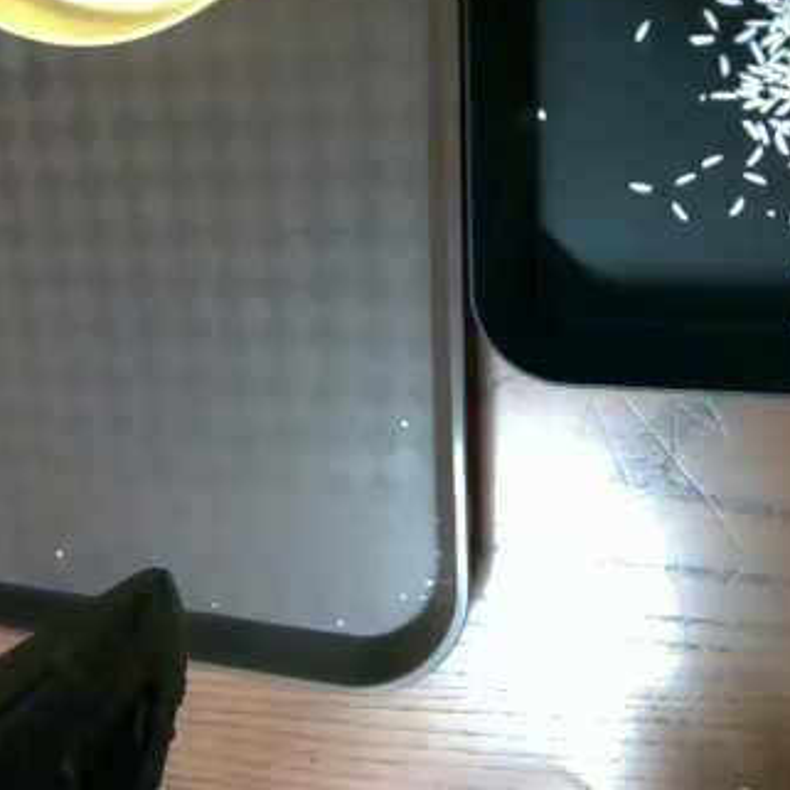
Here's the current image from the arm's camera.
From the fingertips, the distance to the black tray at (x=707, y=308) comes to 16 centimeters.
